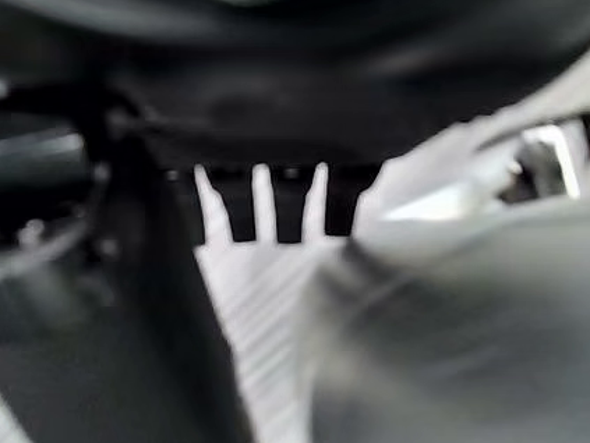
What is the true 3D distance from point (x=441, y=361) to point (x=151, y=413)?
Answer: 6.5 cm.
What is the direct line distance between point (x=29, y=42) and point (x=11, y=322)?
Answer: 3.5 cm.
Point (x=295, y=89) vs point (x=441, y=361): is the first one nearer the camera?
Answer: Yep.
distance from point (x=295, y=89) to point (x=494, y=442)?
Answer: 7.7 cm.
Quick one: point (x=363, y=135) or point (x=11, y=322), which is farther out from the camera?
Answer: Point (x=363, y=135).
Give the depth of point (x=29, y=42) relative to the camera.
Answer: 5.1 cm.
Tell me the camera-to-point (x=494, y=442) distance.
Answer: 8.2 cm.
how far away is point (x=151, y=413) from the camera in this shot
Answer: 6.4 cm.
